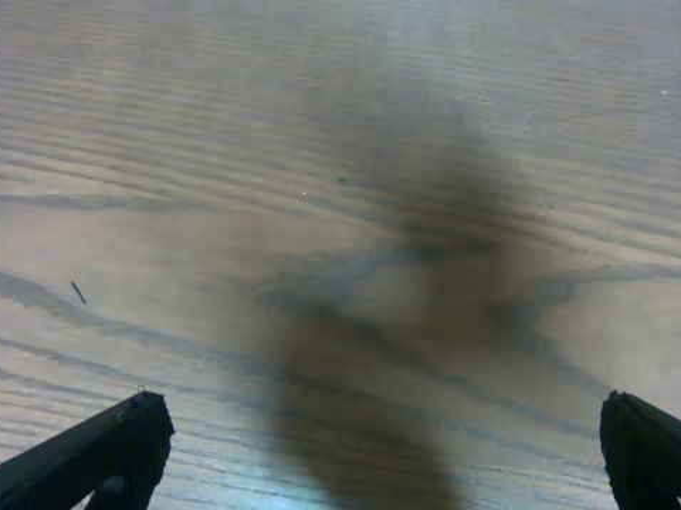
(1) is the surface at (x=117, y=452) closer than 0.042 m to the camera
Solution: No.
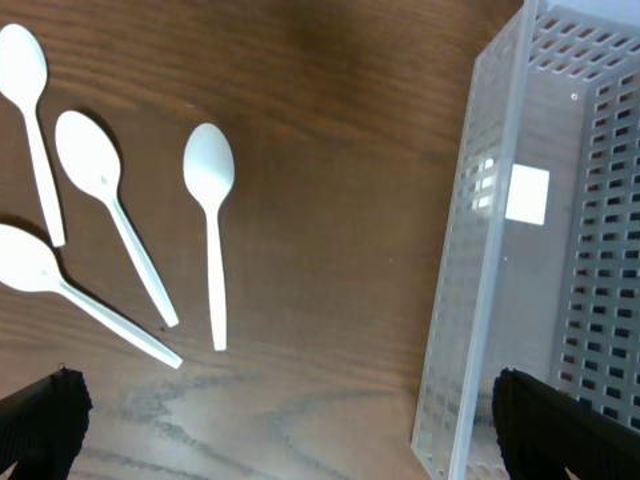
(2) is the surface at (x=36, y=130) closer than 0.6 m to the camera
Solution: Yes.
